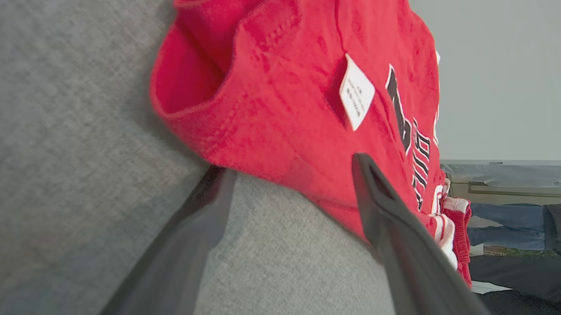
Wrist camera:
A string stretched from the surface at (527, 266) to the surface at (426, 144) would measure 1245 mm.
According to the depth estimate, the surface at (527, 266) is 1110 mm from the camera.
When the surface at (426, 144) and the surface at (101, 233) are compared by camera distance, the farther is the surface at (426, 144).
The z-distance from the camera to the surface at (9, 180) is 62 mm.
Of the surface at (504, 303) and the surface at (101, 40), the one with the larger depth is the surface at (504, 303).
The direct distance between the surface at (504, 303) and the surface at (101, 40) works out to 1644 mm.
